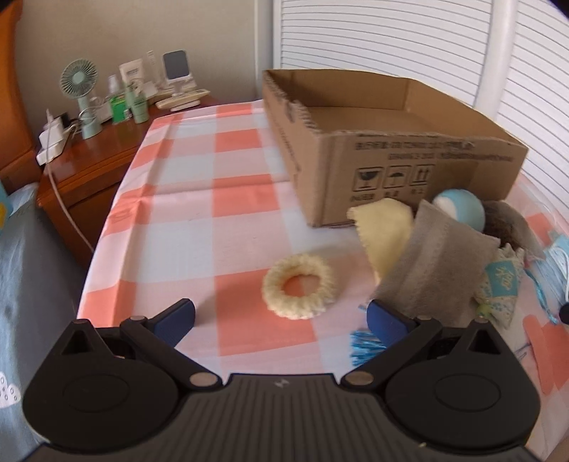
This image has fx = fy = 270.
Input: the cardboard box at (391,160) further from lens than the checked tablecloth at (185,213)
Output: no
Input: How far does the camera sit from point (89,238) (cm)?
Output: 46 cm
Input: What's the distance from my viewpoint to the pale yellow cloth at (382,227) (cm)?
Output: 17 cm
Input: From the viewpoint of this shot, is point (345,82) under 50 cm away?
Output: yes
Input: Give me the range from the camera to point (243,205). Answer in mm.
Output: 219 mm
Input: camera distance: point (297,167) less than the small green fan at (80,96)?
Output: yes
